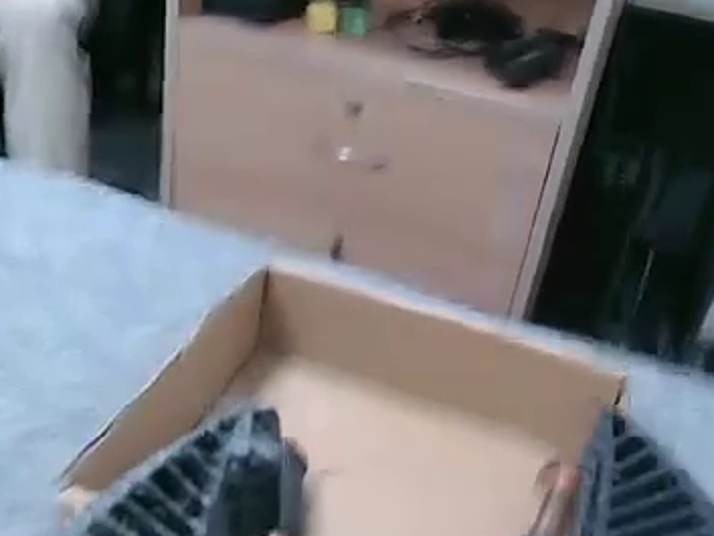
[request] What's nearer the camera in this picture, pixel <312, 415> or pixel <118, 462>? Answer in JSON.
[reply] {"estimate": "pixel <118, 462>"}
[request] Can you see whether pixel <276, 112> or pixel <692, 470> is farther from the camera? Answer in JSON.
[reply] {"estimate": "pixel <276, 112>"}
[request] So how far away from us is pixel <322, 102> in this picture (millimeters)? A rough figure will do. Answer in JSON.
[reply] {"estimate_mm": 1215}
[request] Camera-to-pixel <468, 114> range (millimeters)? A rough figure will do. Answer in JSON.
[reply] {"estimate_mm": 1151}
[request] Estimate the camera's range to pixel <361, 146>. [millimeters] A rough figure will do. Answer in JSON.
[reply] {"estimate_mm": 1227}
